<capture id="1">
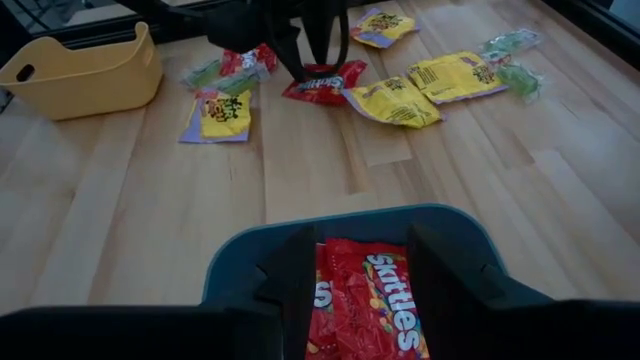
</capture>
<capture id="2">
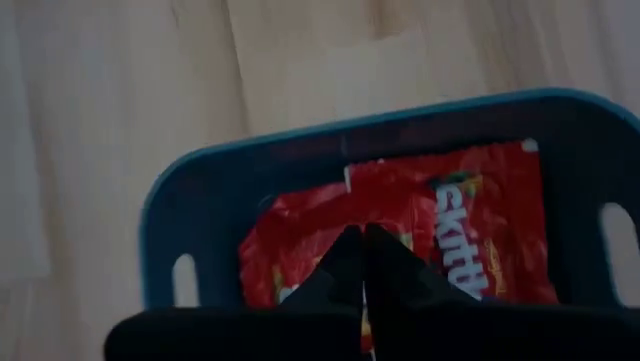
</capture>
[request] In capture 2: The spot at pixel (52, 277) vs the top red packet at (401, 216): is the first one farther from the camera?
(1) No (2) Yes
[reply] 2
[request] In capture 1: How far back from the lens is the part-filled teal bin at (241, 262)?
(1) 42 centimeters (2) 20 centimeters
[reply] 2
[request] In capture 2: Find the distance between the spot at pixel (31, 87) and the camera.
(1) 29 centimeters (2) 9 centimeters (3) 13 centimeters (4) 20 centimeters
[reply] 4
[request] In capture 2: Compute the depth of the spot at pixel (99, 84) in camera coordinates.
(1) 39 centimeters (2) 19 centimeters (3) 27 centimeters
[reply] 2
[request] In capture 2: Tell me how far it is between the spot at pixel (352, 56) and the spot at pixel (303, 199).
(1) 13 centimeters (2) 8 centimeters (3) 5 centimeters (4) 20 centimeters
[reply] 2
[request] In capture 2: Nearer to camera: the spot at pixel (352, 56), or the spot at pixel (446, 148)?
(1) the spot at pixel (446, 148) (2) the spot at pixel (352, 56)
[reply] 1
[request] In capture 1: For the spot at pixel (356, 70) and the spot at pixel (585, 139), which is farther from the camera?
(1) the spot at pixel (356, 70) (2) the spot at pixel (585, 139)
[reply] 1
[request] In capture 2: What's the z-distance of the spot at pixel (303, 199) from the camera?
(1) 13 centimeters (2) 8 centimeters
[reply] 1
